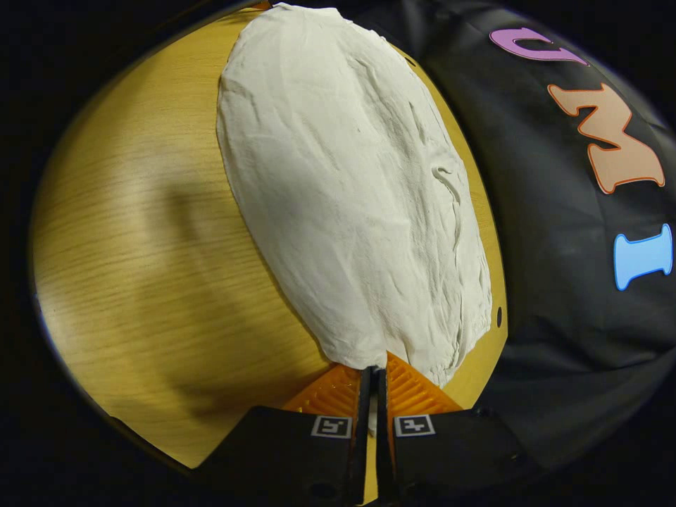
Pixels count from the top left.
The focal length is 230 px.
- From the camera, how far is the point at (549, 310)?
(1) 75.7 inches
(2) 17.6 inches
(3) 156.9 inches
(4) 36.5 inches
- 2
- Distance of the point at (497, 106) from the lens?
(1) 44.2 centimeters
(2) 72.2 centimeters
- 1
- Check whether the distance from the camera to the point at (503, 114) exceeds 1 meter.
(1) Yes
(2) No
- 2
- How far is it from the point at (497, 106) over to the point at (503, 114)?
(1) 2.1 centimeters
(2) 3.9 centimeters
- 2
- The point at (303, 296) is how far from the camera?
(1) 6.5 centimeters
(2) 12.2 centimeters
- 2
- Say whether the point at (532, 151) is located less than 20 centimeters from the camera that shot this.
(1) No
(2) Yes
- 1
